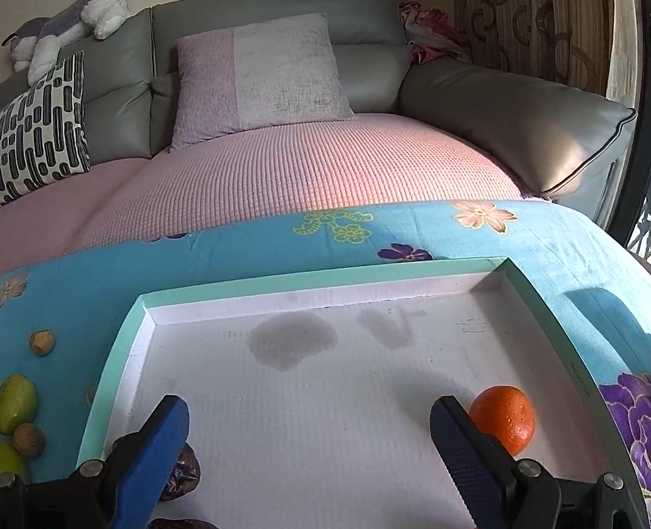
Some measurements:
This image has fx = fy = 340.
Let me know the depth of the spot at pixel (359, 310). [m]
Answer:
0.241 m.
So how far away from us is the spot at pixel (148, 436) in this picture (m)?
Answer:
0.074 m.
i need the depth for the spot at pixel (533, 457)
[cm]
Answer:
13.8 cm.
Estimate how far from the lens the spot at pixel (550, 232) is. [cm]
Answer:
32.5 cm.
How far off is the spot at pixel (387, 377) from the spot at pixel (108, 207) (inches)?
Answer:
19.9 in.
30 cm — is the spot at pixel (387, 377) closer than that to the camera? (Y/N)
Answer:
Y.
